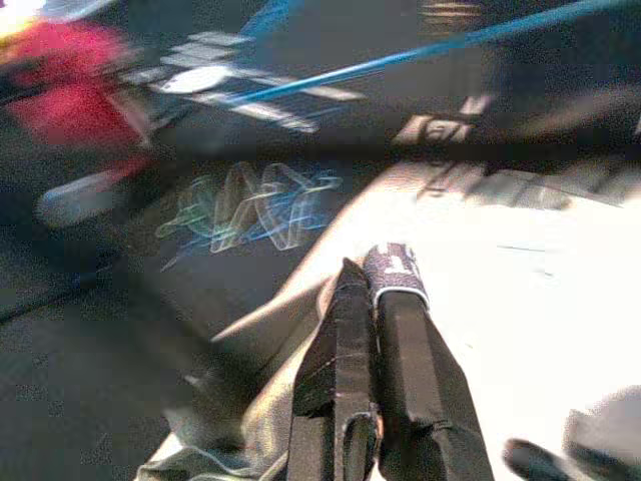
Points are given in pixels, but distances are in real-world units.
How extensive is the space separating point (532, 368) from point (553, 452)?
15.3 centimetres

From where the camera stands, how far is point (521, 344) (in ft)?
2.85

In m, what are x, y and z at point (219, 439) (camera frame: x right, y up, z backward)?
(-0.226, -0.426, -0.875)

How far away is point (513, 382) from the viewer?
828 mm

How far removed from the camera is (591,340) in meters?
0.84

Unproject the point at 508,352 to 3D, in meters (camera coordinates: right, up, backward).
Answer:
(0.385, -0.235, -0.863)

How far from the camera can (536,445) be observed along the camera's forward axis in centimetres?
76.4

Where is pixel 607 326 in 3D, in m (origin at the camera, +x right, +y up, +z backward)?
(0.588, -0.179, -0.855)

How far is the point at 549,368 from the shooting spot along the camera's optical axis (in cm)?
83.1

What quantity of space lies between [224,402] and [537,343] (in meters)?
0.69

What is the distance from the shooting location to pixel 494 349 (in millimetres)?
871

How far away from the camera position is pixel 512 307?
0.92 metres

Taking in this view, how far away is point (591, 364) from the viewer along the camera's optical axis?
0.82m

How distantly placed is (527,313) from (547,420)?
221 millimetres

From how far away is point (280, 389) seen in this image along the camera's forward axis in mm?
909
